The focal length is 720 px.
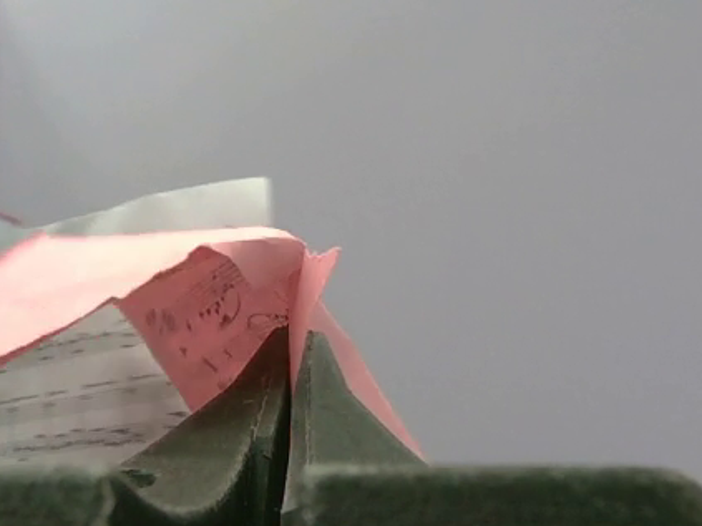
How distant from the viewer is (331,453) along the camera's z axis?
0.080 metres

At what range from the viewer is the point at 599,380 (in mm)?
645

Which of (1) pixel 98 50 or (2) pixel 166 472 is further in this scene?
(1) pixel 98 50

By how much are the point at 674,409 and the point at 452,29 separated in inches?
15.54

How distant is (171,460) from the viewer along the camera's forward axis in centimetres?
7.8

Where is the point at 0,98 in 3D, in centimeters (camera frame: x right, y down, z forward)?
(-44.3, -20.8, 88.8)

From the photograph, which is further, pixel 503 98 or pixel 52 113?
pixel 52 113

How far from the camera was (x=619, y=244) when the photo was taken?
63.6 centimetres

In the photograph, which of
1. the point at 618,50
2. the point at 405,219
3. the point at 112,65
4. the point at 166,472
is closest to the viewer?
the point at 166,472

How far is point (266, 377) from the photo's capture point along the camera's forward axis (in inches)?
4.35

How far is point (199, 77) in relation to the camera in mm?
782

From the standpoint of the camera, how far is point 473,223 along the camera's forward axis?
0.680 meters

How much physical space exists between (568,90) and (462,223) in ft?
0.497

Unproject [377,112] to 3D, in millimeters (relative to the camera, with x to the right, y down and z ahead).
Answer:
(25, -149, 711)

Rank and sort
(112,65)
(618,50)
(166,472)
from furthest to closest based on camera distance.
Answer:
1. (112,65)
2. (618,50)
3. (166,472)

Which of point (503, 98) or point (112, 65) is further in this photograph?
point (112, 65)

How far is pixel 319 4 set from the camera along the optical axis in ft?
2.397

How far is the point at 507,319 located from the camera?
671 mm

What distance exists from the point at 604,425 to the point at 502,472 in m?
0.661

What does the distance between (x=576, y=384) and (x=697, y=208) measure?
0.183m

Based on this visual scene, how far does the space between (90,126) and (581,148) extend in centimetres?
55.0

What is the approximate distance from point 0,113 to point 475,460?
70.3 cm

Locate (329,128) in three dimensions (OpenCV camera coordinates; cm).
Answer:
(-2.3, -13.6, 72.9)
